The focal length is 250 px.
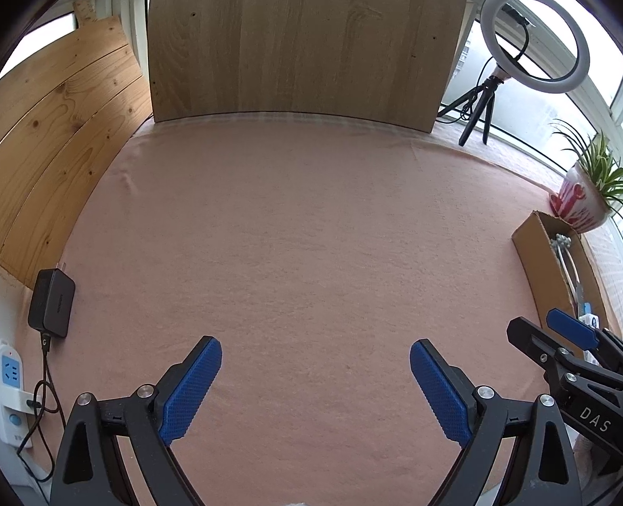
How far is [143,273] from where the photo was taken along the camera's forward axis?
20.4 cm

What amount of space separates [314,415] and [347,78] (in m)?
0.473

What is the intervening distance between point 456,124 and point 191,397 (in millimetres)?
727

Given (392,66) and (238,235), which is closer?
(238,235)

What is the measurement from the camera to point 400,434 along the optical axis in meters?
0.153

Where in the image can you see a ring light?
(534, 36)

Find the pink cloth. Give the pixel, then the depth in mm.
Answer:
[307,243], 243 mm

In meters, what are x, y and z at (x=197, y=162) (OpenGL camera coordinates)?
(-0.154, 0.124, -0.296)

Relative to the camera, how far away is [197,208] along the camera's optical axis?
25.3 cm

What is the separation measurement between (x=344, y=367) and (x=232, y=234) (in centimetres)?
16.2

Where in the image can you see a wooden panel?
(298, 53)

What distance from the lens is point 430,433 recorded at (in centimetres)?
15.3

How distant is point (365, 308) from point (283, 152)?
23.2 centimetres

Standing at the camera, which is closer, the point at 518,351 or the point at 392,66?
the point at 518,351

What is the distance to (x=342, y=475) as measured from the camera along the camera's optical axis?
133 mm

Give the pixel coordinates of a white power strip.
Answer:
[9, 391]

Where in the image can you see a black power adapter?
(52, 301)

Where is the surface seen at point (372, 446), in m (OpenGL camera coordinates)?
(0.048, -0.151, -0.147)

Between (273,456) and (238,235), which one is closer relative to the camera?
(273,456)

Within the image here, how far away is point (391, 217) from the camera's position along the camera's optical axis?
10.87 inches

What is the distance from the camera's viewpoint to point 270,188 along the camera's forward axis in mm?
279

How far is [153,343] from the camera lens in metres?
0.172

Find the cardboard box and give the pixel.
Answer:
(534,258)
